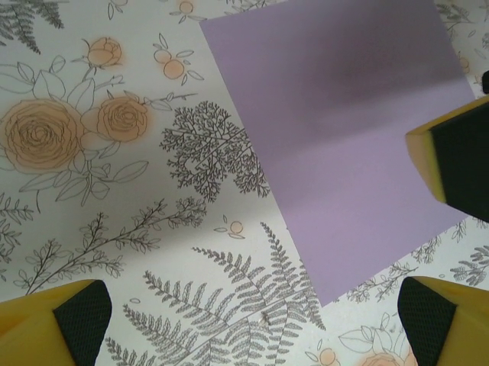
[INFO] gripper approach distance the paper near (330, 88): 0.146m
[INFO] the paper near (330, 88) side-to-side offset from the gripper axis: Right by 0.056m
